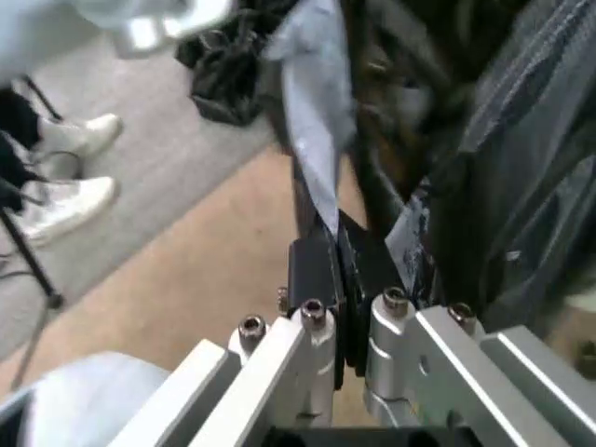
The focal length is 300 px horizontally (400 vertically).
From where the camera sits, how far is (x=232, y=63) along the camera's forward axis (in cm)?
91.2

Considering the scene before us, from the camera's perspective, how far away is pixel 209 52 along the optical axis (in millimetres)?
913

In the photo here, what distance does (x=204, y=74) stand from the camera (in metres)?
0.928

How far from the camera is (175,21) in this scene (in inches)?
8.92

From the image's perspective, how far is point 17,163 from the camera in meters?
0.860

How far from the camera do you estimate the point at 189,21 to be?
22.8 cm

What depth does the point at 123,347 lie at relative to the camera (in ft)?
2.070

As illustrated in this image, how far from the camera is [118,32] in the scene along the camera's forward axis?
22.1cm

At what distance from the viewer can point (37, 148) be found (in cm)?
95.5
